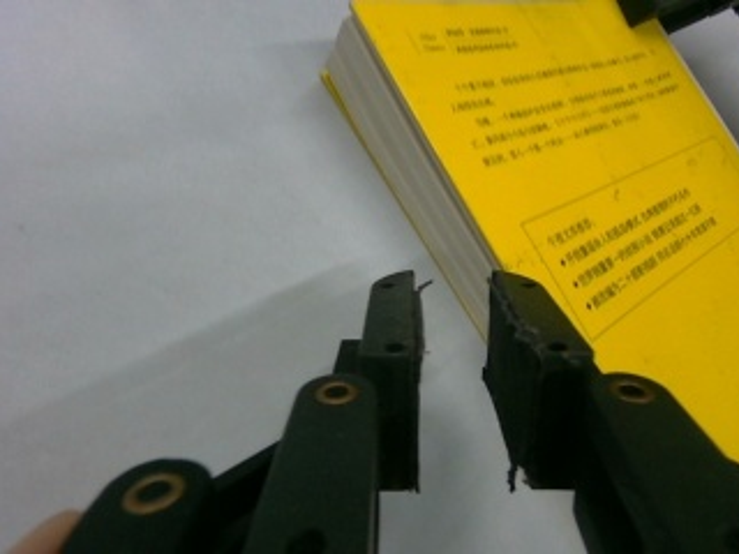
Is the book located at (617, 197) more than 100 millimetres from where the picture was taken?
Yes.
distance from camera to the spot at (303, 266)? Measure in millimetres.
122 millimetres.
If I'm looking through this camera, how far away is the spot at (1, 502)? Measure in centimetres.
8.4 centimetres.
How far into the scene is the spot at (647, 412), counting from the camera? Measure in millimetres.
58 millimetres.
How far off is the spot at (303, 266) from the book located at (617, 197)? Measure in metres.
0.099 metres.
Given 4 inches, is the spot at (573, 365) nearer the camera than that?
Yes.
